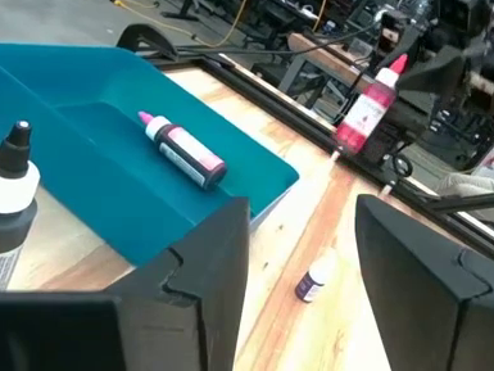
Along the approach axis only, how far from the fingertips to the black cap near <10, 161>?
Answer:
2.6 inches ahead.
How much more forward travel do the fingers need to be level with the pink bottle near <377, 96>?
Answer:
Roughly 13.9 inches ahead of the tips.
Which way, and how far, should the hand shift sideways to be centered on the pink bottle near <377, 96>?
Answer:
Maybe 4.3 inches right.
Within 2 inches, is the end effector aimed at the black cap near <10, 161>? Answer yes or no.
Answer:
No.
